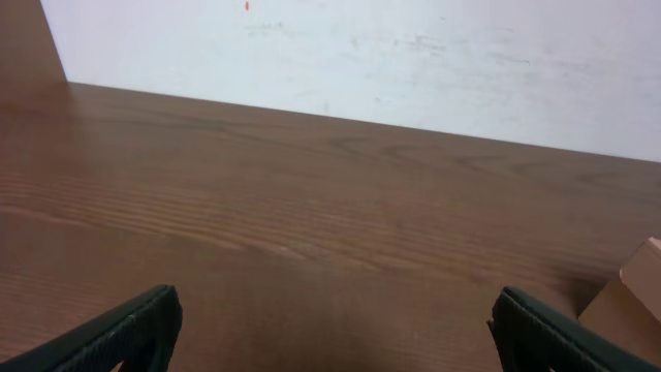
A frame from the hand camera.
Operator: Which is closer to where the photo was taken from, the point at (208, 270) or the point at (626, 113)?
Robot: The point at (208, 270)
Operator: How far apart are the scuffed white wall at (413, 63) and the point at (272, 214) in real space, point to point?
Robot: 0.344 metres
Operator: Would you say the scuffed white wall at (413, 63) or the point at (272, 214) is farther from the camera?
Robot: The scuffed white wall at (413, 63)
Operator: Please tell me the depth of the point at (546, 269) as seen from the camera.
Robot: 0.350 metres
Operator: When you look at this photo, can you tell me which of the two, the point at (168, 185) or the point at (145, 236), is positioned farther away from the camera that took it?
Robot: The point at (168, 185)
